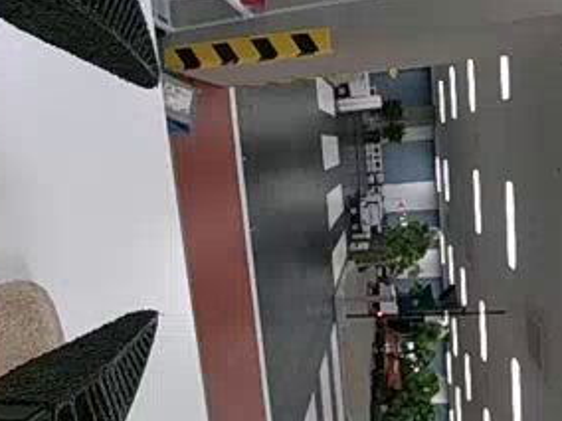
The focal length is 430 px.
Operator: Identify whichever of the spot at <198, 188> and the spot at <325, 170> lies farther from the camera.
Robot: The spot at <325, 170>.
Operator: From the spot at <198, 188>, how far is the spot at <547, 159>? Answer in feet.
Robot: ~12.3 feet.
Operator: Between the spot at <521, 159> and the spot at <214, 350>, what's the distance? Answer in feet.
Robot: ~14.9 feet.
Operator: From the camera, how far is the spot at <76, 252>? Answer in feet.
Robot: ~1.1 feet.
Operator: Is it more than 4.4 feet from the camera to the spot at <214, 350>? (yes/no)
Robot: Yes.
